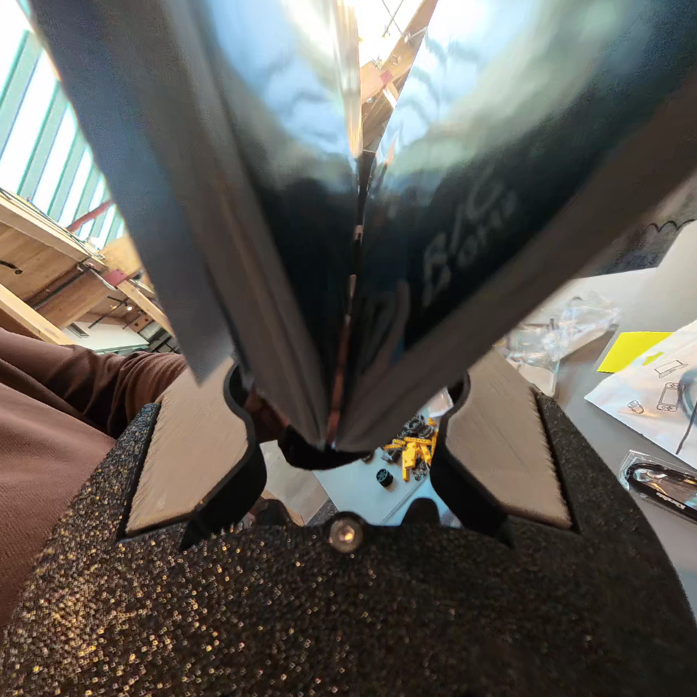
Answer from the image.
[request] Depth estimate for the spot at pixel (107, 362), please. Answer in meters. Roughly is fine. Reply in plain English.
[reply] Along the camera's viewing axis, the spot at pixel (107, 362) is 0.37 m out.
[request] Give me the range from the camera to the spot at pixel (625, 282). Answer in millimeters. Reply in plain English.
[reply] Relative to the camera, the spot at pixel (625, 282) sits at a depth of 587 mm.
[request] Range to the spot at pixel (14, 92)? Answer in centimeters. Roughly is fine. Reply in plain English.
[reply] Looking through the camera, the spot at pixel (14, 92) is about 347 cm away.
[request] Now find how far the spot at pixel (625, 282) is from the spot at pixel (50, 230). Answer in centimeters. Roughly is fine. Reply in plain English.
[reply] The segment joining the spot at pixel (50, 230) and the spot at pixel (625, 282) has a length of 520 cm.
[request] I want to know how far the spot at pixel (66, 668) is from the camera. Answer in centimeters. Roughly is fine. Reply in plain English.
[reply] In this image, the depth of the spot at pixel (66, 668) is roughly 4 cm.
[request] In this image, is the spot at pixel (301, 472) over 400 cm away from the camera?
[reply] No.
